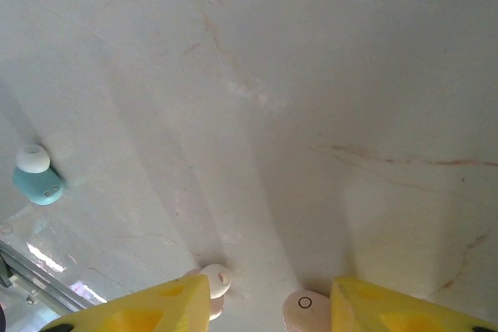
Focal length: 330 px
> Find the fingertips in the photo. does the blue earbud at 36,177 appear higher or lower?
In the photo, the blue earbud at 36,177 appears higher than the fingertips.
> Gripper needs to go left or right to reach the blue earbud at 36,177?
Should be left.
